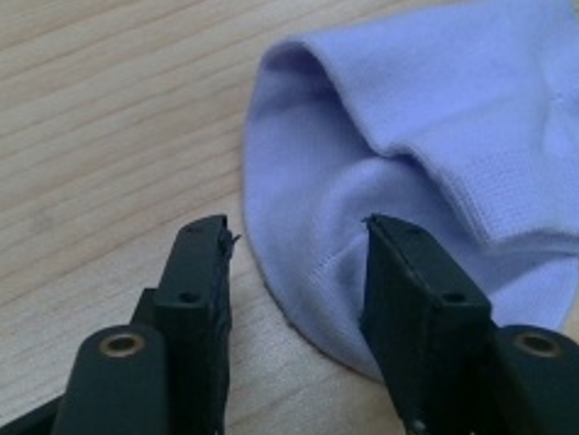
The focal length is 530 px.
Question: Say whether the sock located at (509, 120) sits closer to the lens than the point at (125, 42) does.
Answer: yes

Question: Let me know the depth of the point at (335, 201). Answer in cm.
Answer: The camera is 9.5 cm from the point at (335, 201).

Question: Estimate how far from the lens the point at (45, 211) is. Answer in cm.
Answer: Depth: 12.7 cm.

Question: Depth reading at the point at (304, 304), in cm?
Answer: I'd estimate 10.8 cm.

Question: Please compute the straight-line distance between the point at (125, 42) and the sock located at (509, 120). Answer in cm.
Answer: Around 10.5 cm, point to point.

